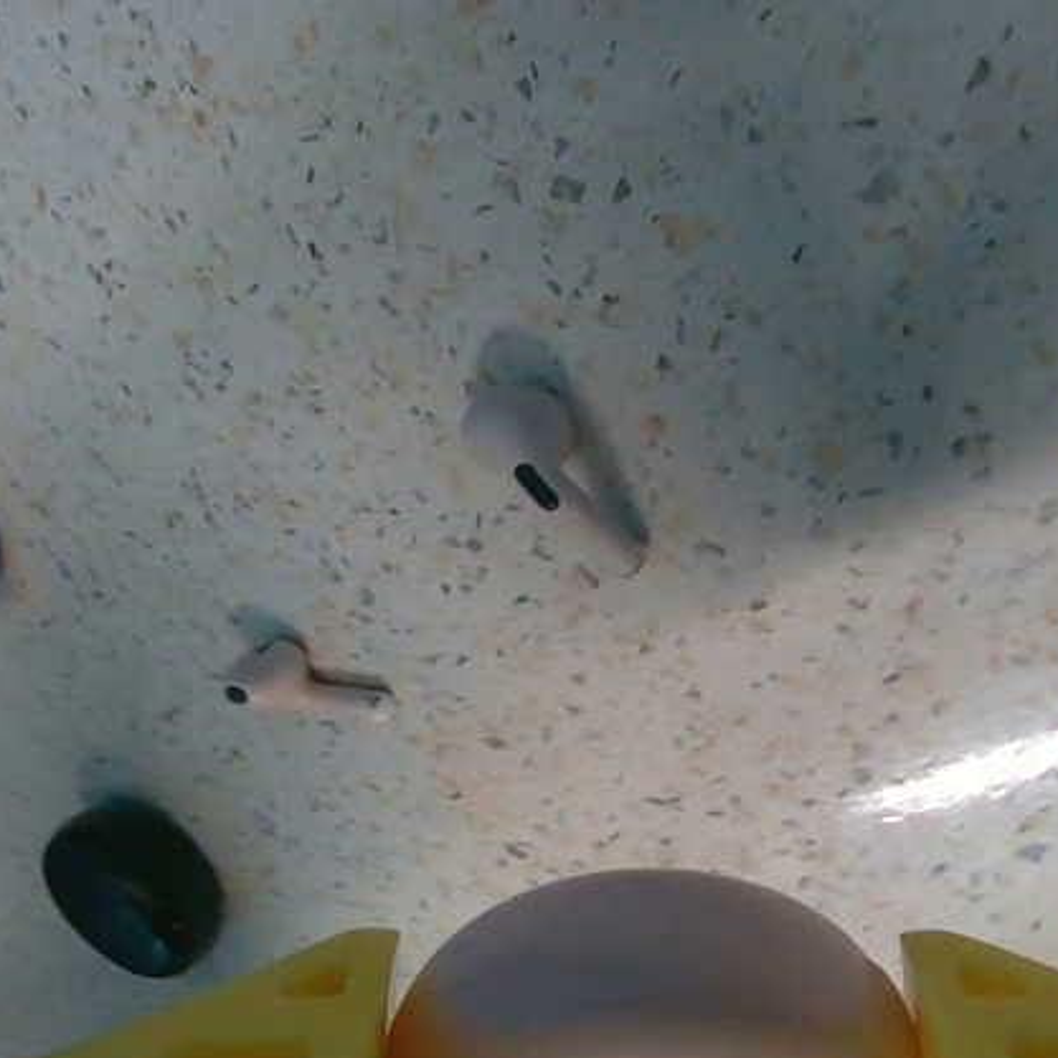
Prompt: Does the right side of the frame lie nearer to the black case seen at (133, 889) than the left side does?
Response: no

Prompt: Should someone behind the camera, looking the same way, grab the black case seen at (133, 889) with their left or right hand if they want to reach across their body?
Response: right

